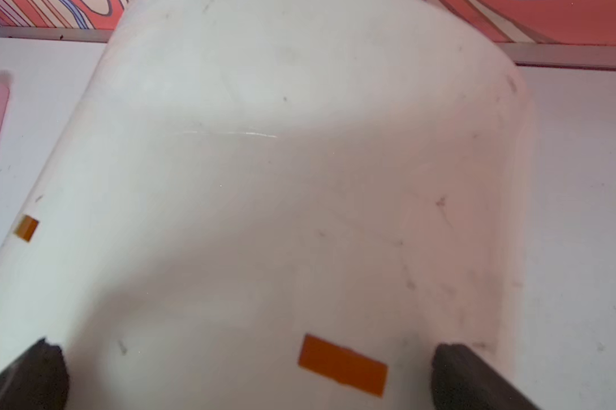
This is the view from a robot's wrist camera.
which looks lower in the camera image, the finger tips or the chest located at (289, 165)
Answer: the finger tips
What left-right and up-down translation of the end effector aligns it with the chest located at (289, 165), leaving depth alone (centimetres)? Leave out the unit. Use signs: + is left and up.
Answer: (-1.0, +3.3)
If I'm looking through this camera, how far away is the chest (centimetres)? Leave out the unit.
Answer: 11.4
